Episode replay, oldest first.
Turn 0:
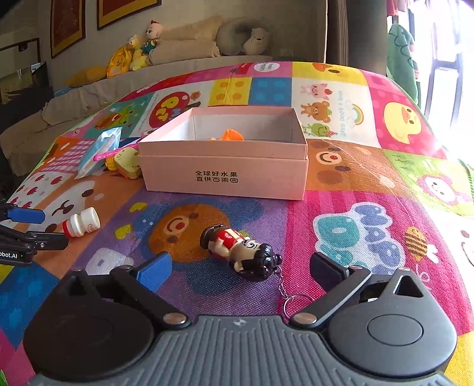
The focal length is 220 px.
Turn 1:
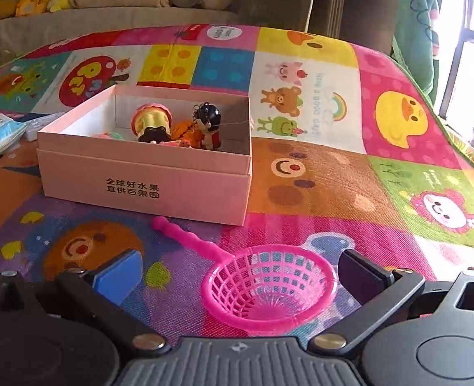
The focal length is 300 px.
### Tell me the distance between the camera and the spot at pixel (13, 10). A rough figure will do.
119 centimeters.

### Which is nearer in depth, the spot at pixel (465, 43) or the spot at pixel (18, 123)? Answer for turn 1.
The spot at pixel (18, 123).

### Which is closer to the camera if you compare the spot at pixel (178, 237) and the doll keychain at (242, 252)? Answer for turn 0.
The doll keychain at (242, 252).

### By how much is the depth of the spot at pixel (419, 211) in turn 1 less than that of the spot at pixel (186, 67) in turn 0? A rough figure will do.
76 centimeters.

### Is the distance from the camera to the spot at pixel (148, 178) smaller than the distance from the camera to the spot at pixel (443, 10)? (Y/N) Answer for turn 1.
Y.

